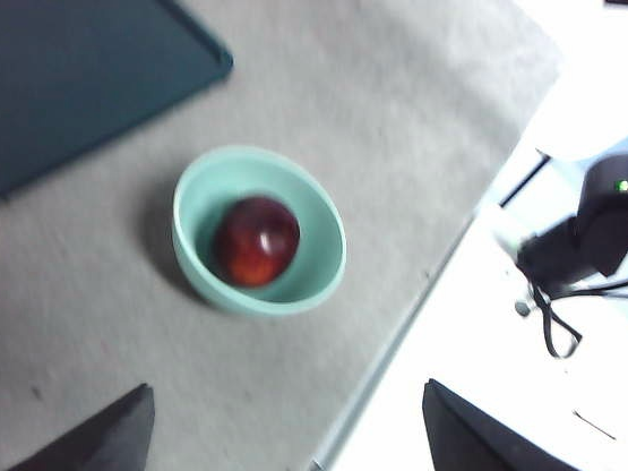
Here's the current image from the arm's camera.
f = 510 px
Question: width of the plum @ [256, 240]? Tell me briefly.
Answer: Looks like 53 millimetres.

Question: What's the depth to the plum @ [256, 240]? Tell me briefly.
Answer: 333 millimetres from the camera.

